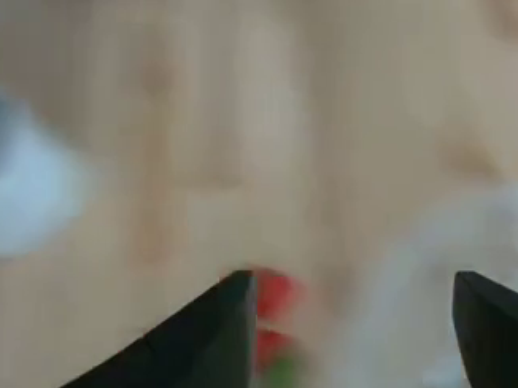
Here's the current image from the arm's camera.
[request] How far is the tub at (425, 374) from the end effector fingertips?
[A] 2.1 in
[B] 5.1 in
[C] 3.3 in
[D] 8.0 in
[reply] [D]
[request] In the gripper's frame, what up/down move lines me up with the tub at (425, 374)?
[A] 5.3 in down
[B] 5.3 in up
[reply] [A]
